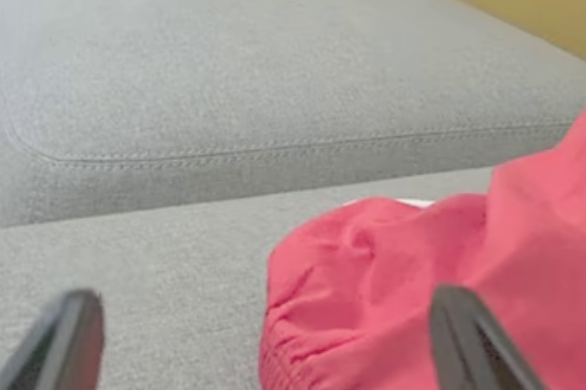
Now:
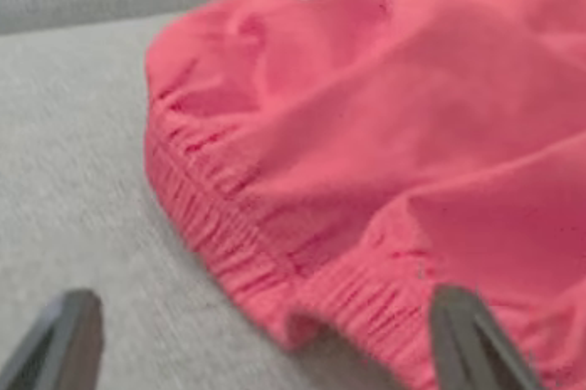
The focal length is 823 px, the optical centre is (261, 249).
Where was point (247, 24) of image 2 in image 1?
[359, 237]
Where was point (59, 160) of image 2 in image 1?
[194, 355]
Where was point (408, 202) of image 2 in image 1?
out of view
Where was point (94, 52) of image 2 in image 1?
[222, 242]
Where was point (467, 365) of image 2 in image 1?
on the gripper
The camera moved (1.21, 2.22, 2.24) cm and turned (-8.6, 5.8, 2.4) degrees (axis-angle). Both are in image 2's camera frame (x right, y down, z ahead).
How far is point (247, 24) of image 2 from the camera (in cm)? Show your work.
In image 1: (359, 237)
Lens distortion: small
With the camera's turn undone = (359, 237) rotated by (8.6, -5.8, -2.4) degrees = (273, 110)
Disparity in y = 110 - 24 = 86 px
Pixels from centre = 110 - 249 = -139 px
Depth = (focal length × move down - pixels from centre × move ahead) / disparity = (823 × 2.22 - (-139) × 2.24) / 86 = (1827.06 - (-311.36)) / 86 = 2138.42 / 86 = 24.9 cm
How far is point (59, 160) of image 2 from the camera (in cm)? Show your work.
In image 1: (194, 355)
Lens distortion: small
With the camera's turn undone = (194, 355) rotated by (8.6, -5.8, -2.4) degrees = (112, 236)
Disparity in y = 236 - 160 = 76 px
Pixels from centre = 236 - 249 = -13 px
Depth = (focal length × move down - pixels from centre × move ahead) / disparity = (823 × 2.22 - (-13) × 2.24) / 76 = (1827.06 - (-29.12)) / 76 = 1856.18 / 76 = 24.4 cm
